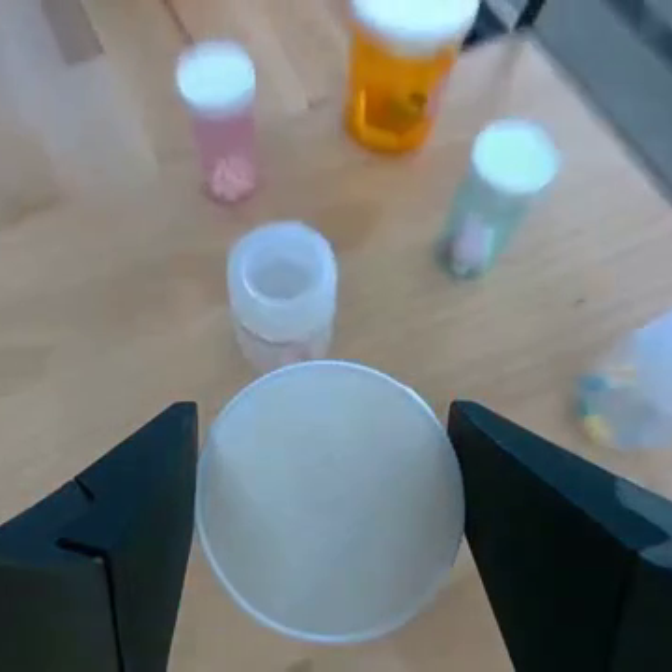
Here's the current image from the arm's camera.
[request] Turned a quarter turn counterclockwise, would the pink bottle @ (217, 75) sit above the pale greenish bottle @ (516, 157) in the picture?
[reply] No.
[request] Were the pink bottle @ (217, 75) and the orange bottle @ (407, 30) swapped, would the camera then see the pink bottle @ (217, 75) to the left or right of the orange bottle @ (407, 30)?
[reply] Right.
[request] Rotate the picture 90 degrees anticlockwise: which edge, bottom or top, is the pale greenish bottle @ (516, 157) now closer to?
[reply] Top.
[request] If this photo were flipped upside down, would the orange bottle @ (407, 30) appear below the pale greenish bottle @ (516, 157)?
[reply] Yes.
